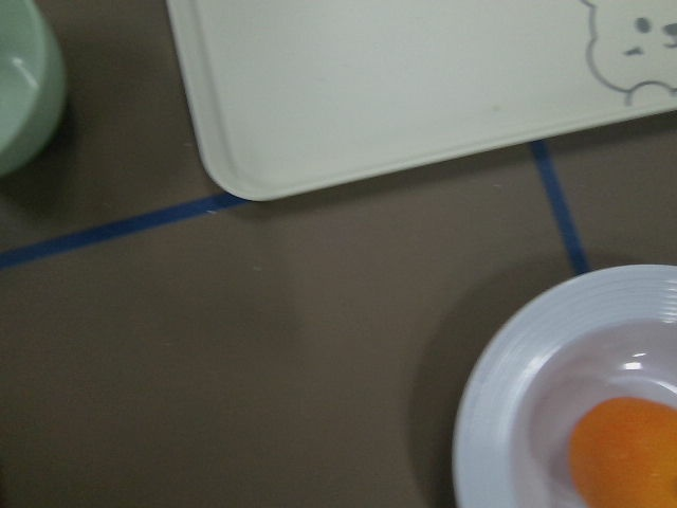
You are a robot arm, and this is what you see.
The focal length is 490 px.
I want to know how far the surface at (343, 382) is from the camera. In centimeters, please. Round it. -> 29
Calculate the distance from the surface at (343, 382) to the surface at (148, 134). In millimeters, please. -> 195
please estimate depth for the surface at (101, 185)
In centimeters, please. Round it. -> 31
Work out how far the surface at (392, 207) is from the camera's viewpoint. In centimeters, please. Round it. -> 30
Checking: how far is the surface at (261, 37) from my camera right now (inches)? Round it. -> 12
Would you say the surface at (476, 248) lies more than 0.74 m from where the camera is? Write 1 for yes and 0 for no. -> 0
